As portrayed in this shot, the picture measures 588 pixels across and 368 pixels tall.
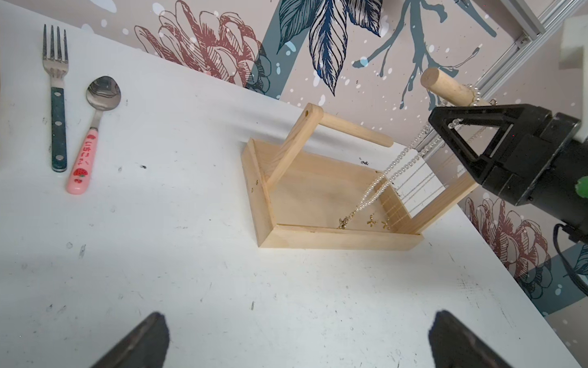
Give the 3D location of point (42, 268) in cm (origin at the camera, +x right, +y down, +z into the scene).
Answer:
(-19.5, 6.0, 21.8)

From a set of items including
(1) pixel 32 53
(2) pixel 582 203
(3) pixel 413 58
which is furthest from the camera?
(3) pixel 413 58

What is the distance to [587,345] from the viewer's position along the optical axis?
1.923ft

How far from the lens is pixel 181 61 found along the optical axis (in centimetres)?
52.6

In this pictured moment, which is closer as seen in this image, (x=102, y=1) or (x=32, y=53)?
(x=32, y=53)

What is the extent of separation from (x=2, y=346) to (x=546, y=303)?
3.018 feet

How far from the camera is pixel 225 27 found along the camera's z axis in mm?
509

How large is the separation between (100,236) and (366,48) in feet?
2.02

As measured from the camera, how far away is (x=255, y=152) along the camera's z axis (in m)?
0.39

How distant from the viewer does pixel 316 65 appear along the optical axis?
0.62 m

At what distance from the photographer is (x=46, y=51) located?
34.5 centimetres

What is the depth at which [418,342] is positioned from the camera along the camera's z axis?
14.48 inches

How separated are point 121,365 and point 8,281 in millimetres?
207

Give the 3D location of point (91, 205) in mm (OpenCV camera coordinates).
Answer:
(-193, 18, 266)

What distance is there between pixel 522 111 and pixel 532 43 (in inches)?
28.86

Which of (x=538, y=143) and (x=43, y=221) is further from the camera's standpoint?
(x=43, y=221)

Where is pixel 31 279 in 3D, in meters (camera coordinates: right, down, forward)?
(-0.196, 0.066, 0.211)

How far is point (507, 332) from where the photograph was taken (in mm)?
490

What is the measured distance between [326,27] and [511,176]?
1.601 ft

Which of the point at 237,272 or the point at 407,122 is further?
the point at 407,122

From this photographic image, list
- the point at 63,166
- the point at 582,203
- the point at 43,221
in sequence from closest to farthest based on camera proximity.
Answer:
1. the point at 582,203
2. the point at 43,221
3. the point at 63,166

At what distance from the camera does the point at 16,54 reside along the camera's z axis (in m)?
0.33

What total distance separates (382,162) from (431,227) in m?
0.18
